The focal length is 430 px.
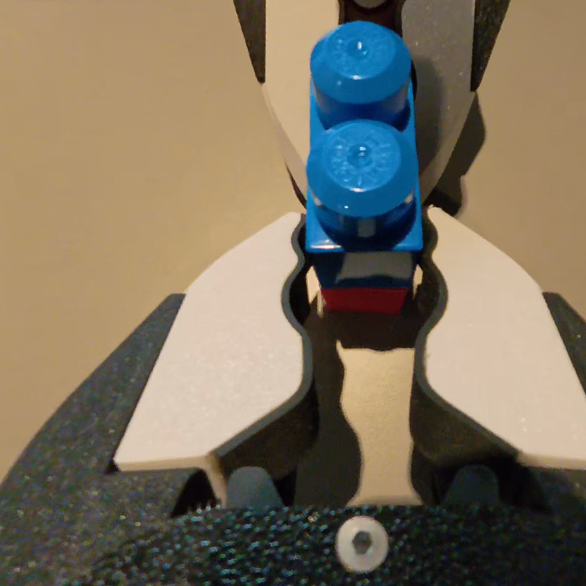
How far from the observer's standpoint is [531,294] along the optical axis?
8.7 cm

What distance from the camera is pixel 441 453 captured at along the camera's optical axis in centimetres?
7.2

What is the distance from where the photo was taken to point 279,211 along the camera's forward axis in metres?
0.20

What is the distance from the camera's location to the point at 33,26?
0.828ft

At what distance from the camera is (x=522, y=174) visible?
186mm

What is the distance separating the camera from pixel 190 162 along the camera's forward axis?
0.21 metres

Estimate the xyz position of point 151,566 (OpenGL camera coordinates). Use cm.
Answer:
(-1.5, -3.0, -5.4)

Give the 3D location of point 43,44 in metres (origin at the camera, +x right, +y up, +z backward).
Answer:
(-0.130, 0.136, -0.248)

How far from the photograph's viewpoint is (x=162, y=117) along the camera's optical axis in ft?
0.74

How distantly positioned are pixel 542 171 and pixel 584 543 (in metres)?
0.18

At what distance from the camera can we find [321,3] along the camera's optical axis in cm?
13.9

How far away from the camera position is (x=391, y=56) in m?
0.10

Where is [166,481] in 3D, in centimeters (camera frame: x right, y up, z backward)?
(-1.6, -2.6, -6.7)
